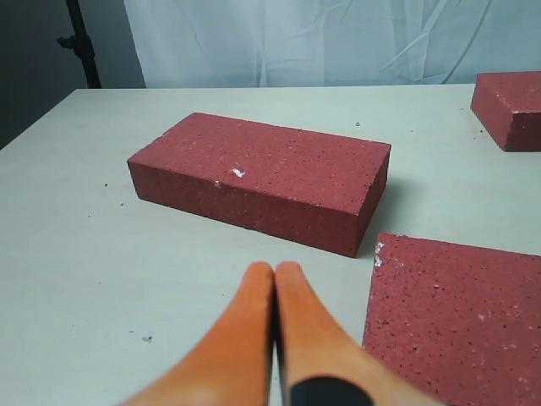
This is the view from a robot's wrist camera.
What is the depth gap between the gripper fingertips and the brick at (x=303, y=186), along the approach direction only, in cm? Answer: 24.0
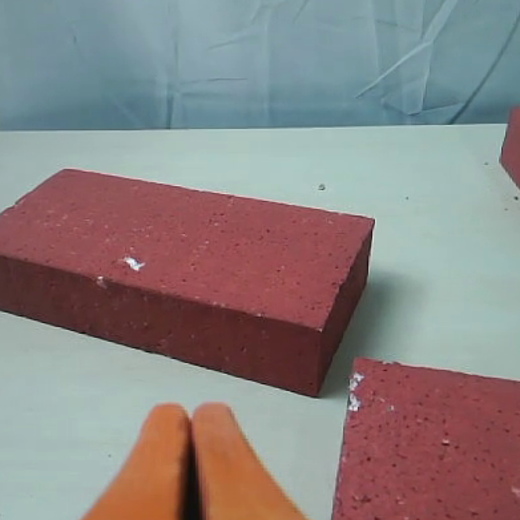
What is the depth gap between the gripper fingertips and the brick at (x=236, y=285), along the approach direction only, in cm? Answer: 24.0
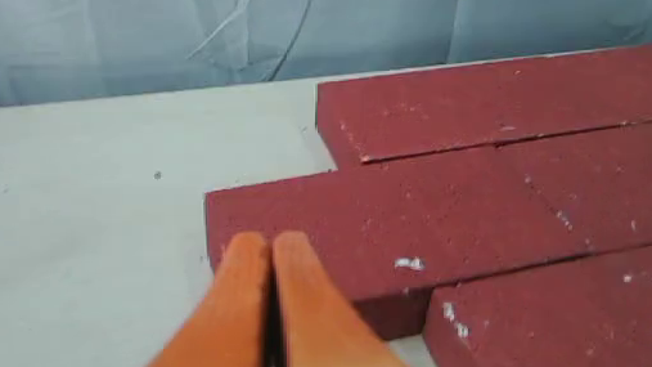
What is the depth gap between the gripper fingertips and the brick at (x=455, y=213), along the approach direction only, in cm? Answer: 29.0
